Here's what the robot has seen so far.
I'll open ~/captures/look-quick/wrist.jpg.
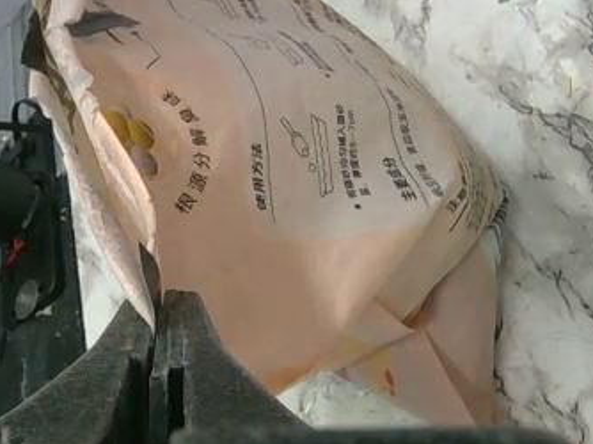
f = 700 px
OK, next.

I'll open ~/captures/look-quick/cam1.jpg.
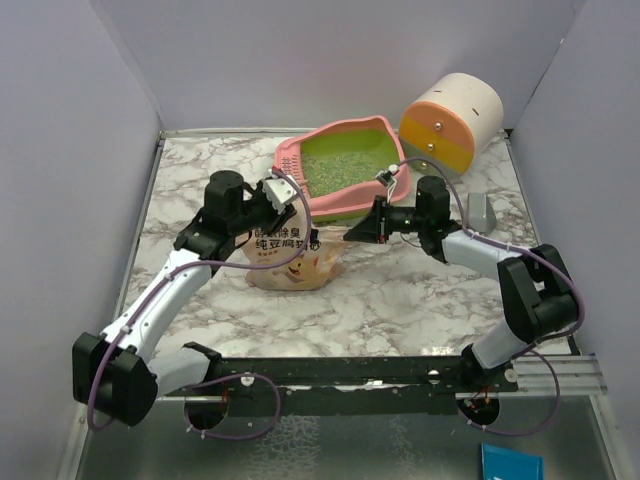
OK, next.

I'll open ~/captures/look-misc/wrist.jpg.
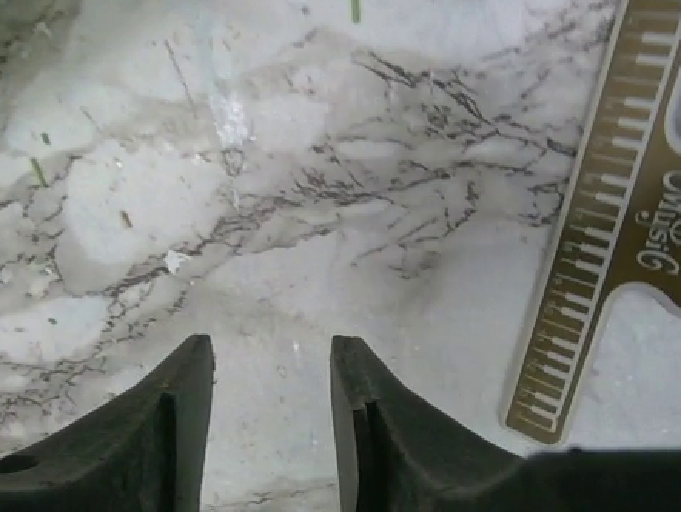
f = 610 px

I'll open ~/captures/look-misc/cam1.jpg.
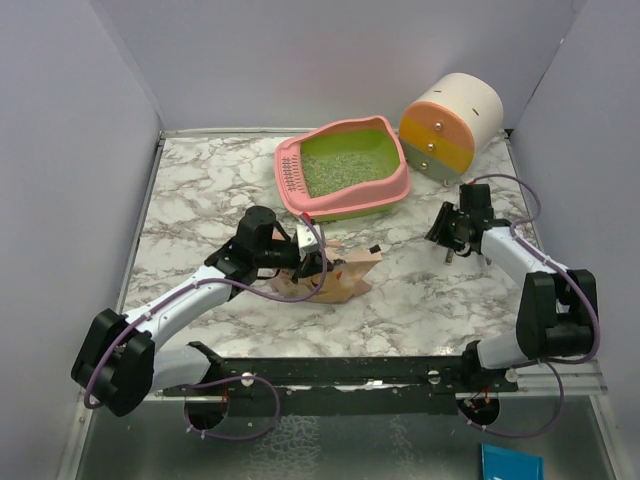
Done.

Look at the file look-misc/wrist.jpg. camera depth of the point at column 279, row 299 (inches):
8.2
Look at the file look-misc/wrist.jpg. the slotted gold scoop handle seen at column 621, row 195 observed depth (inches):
6.5
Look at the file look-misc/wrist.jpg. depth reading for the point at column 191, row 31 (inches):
7.5
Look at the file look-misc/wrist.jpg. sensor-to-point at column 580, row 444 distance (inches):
7.6
